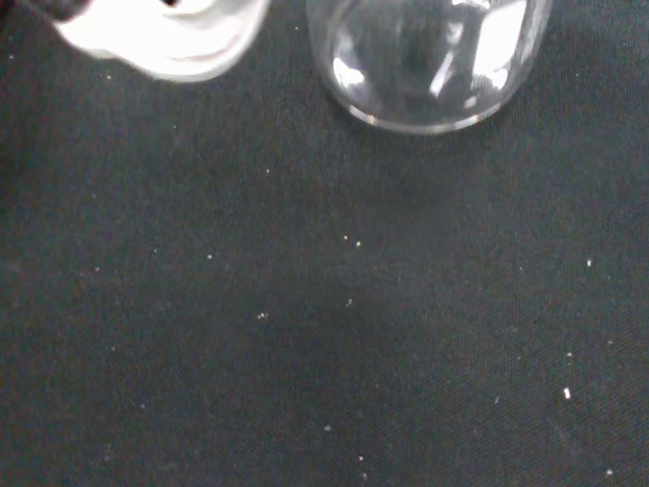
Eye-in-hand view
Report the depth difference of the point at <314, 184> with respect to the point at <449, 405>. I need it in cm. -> 2.7 centimeters
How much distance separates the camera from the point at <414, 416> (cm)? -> 13.7 centimeters
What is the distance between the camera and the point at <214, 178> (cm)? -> 16.7 centimeters
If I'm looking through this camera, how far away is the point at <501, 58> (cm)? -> 17.4 centimeters
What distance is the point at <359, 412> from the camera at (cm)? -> 13.8 centimeters
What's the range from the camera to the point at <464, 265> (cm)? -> 15.3 centimeters
